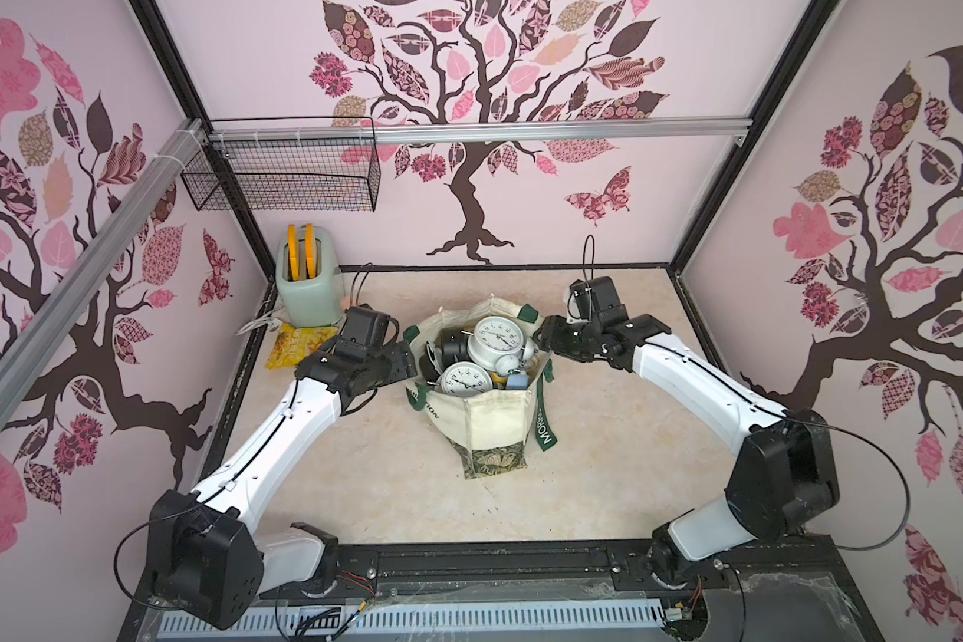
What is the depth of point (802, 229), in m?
0.835
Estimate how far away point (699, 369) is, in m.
0.537
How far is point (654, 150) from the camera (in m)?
1.028
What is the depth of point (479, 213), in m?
1.160
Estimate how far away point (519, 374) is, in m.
0.822
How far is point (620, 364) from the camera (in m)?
0.635
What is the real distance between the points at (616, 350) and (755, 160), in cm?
70.1
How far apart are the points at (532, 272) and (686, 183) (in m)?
0.454
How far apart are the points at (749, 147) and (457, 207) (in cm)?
68.8
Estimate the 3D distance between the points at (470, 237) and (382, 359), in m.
0.608
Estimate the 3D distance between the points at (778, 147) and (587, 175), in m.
0.400
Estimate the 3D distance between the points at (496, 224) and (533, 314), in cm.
40.6
